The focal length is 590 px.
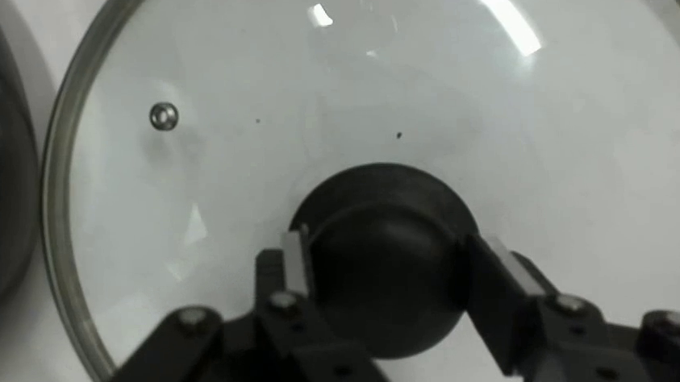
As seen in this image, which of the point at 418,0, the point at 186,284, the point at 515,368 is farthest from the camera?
the point at 186,284

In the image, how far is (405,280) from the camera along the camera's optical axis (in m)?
0.161

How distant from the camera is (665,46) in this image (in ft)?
0.653

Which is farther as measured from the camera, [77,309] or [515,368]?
[77,309]

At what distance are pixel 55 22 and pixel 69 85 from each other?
0.026 meters

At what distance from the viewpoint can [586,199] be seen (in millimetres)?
210

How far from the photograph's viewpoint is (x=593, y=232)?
0.695 feet

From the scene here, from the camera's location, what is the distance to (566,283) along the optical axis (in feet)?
0.708

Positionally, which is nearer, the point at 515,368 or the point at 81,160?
the point at 515,368

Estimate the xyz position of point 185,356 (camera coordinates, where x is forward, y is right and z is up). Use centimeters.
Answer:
(10.4, -2.8, -3.0)

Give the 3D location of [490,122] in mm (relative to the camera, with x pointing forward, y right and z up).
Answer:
(206, 50, 23)

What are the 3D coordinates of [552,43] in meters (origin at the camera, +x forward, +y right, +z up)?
(0.200, 0.068, 0.047)

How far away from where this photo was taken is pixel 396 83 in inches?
8.07

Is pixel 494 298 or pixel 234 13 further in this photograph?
pixel 234 13

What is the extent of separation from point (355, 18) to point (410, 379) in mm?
133

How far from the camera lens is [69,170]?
0.212 metres

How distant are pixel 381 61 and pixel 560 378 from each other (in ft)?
0.420

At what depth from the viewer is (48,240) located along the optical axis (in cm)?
20.4

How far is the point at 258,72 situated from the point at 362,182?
6.2 centimetres

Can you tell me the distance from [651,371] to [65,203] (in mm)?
188

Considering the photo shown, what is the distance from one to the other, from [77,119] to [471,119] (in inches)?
5.50

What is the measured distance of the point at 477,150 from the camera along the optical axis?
0.208 meters

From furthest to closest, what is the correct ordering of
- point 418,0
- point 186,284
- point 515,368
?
point 186,284, point 418,0, point 515,368
